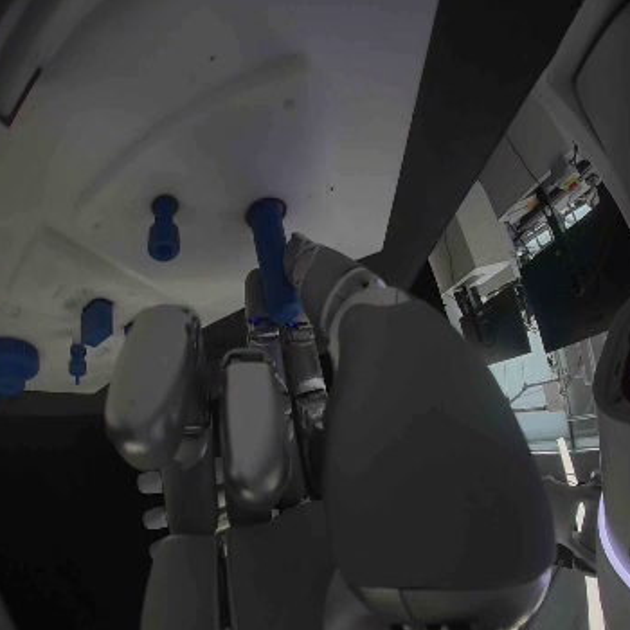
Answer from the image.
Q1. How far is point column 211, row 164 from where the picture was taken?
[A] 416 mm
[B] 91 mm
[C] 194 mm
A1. B

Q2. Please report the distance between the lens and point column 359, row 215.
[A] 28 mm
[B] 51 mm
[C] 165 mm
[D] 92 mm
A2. C

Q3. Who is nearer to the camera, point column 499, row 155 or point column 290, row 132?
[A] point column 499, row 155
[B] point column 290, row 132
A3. B

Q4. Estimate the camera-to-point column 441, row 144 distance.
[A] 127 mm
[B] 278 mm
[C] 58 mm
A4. A

